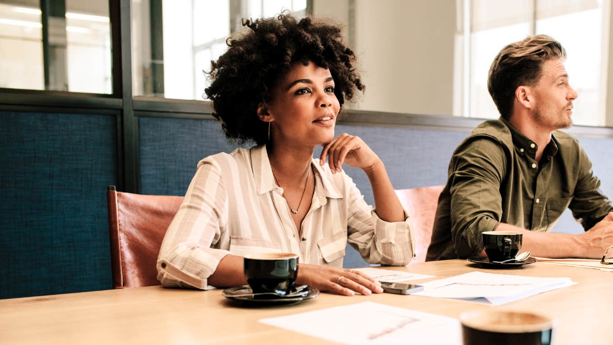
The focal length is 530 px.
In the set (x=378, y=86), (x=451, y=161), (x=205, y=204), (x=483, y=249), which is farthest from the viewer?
(x=378, y=86)

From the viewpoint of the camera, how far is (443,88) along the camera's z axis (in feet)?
11.4

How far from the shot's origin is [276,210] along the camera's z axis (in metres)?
1.44

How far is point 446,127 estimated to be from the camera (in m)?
3.06

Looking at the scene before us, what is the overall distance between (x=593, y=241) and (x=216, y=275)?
107 cm

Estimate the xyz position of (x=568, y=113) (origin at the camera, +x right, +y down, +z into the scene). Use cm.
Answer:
(98, -22, 200)

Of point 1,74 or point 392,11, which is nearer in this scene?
point 1,74

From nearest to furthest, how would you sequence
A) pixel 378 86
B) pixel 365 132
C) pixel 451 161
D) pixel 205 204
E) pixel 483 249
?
pixel 205 204, pixel 483 249, pixel 451 161, pixel 365 132, pixel 378 86

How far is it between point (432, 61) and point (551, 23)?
43.1 inches

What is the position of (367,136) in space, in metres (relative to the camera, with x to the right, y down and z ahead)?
(0.31, -0.18, 2.72)

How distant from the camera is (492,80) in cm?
216

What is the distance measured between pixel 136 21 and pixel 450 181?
141cm

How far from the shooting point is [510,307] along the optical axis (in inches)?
33.8

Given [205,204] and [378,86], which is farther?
[378,86]

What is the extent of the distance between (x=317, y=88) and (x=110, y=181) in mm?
962

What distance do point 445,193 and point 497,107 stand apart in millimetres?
540

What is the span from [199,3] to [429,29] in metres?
1.61

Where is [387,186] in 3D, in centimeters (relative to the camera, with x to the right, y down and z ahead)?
(23, 4, 152)

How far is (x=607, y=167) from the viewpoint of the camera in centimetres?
365

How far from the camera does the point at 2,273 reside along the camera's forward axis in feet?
6.03

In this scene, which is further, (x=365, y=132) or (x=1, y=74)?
(x=365, y=132)

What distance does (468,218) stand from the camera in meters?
1.58

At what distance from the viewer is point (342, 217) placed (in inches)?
60.8
